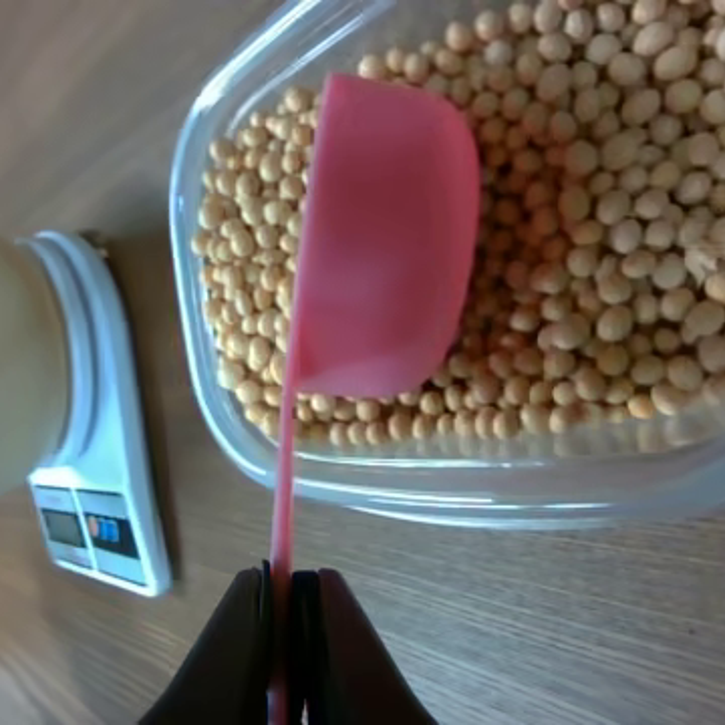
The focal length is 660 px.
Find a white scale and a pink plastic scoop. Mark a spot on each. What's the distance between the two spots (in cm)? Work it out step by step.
White scale: pixel (89, 486), depth ≈ 38.8 cm
Pink plastic scoop: pixel (389, 222), depth ≈ 12.8 cm
Gap across the image ≈ 17.2 cm
Depth gap = 38.8 − 12.8 = 26.0 cm
Straight-line distance = √(gap across the image² + depth gap²) = √(17.2² + 26.0²) = 31.2 cm
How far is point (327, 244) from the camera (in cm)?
12.6
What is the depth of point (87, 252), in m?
0.37
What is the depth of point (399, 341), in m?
0.13
